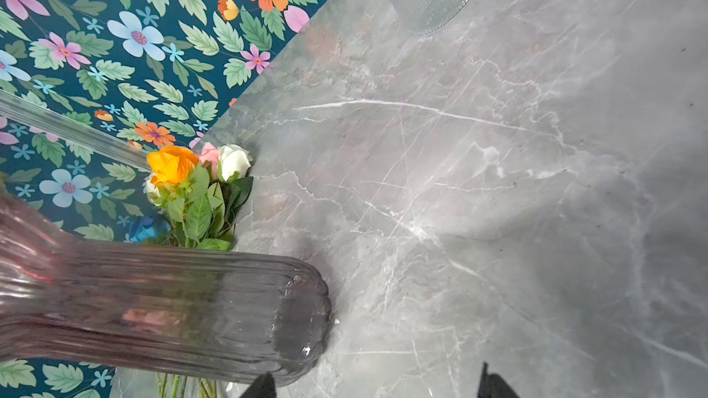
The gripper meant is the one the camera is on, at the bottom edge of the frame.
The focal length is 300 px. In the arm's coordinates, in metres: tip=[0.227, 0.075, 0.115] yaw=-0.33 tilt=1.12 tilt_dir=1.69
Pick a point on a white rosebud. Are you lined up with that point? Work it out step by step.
White rosebud: pixel (234, 165)
Where the gripper would land if lowered vertically: (502, 386)
Offset right in the image ≈ -0.333 m
Offset up in the image ≈ 0.277 m
Image right, in the arm's axes = (cos(yaw), sin(yaw)) = (cos(-0.33), sin(-0.33)) = (0.946, -0.324)
Image up, in the arm's axes = (-sin(yaw), cos(yaw)) = (0.324, 0.946)
Move = offset right × image right + offset up × image up = -0.333 × (0.946, -0.324) + 0.277 × (0.324, 0.946) = (-0.225, 0.370) m
Target = tip + move = (0.227, 0.075) + (-0.225, 0.370) = (0.002, 0.445) m
Distance to move = √((-0.225)² + 0.370²) = 0.433 m
Lined up (within 0.02 m)? 0.433 ≥ 0.02, so no
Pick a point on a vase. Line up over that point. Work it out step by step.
Vase: pixel (29, 290)
Where the gripper would land if lowered vertically: (502, 386)
Offset right in the image ≈ -0.152 m
Offset up in the image ≈ 0.040 m
Image right, in the arm's axes = (cos(yaw), sin(yaw)) = (cos(-0.33), sin(-0.33)) = (0.946, -0.324)
Image up, in the arm's axes = (-sin(yaw), cos(yaw)) = (0.324, 0.946)
Move = offset right × image right + offset up × image up = -0.152 × (0.946, -0.324) + 0.040 × (0.324, 0.946) = (-0.131, 0.087) m
Target = tip + move = (0.227, 0.075) + (-0.131, 0.087) = (0.096, 0.162) m
Distance to move = √((-0.131)² + 0.087²) = 0.157 m
Lined up already (within 0.02 m)? 0.157 ≥ 0.02, so no
